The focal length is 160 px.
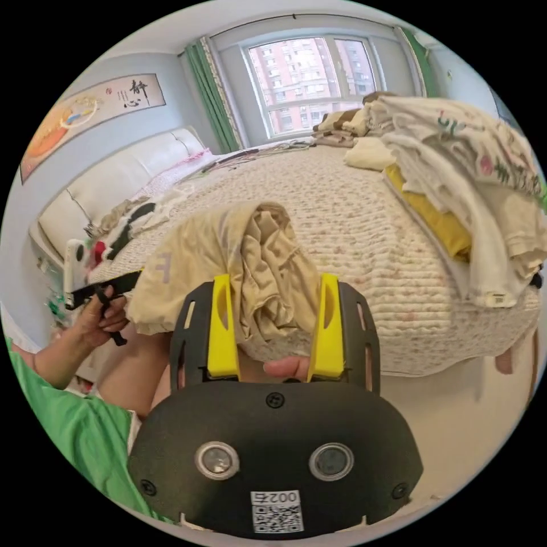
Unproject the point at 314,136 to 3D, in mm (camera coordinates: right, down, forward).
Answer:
(258, -934, 798)

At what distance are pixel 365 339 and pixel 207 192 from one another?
740mm

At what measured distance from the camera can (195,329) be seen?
0.072m

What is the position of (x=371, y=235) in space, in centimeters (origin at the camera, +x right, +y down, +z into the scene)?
(13.4, -6.0, 19.7)

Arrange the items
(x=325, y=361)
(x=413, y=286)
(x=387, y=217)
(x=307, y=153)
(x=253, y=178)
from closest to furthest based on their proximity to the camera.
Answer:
(x=325, y=361) < (x=413, y=286) < (x=387, y=217) < (x=253, y=178) < (x=307, y=153)

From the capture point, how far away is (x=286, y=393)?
0.152ft

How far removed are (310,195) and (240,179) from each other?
0.427 meters

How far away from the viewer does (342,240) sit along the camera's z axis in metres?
0.217

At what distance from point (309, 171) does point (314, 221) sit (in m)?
0.330

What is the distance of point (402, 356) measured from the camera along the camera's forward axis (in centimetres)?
19.2

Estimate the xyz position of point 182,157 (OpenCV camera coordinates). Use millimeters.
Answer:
(-1083, -1389, 1356)

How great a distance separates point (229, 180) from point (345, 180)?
0.525 metres

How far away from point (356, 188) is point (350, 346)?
350 millimetres

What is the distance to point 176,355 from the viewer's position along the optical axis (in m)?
0.061

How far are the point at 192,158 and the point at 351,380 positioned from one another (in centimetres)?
224.7

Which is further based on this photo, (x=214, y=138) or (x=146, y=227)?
(x=214, y=138)

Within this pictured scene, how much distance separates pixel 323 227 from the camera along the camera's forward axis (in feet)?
0.810

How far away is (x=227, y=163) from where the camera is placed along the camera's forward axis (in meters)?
1.103

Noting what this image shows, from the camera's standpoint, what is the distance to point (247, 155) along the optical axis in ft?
3.634

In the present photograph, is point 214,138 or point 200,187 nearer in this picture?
point 200,187

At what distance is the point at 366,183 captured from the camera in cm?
29.8

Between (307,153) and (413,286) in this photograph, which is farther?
(307,153)

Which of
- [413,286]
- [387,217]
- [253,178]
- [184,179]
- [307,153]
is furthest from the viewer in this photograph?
[184,179]
